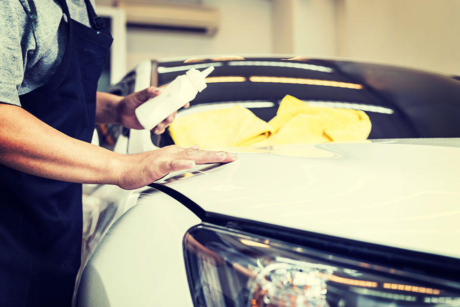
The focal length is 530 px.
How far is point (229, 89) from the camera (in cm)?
99.5
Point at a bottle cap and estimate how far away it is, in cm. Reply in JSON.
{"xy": [199, 77], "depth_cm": 78.4}
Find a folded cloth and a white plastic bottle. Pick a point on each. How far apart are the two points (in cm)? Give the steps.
Folded cloth: at (272, 132), depth ~ 86.8 cm
White plastic bottle: at (173, 97), depth ~ 79.0 cm
Difference across the image ~ 16.0 cm
Depth difference = 86.8 - 79.0 = 7.8 cm
Total distance = sqrt(difference across the image**2 + depth difference**2) = sqrt(16.0**2 + 7.8**2) = 17.8 cm
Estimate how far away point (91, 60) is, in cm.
79.5
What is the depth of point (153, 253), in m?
0.587
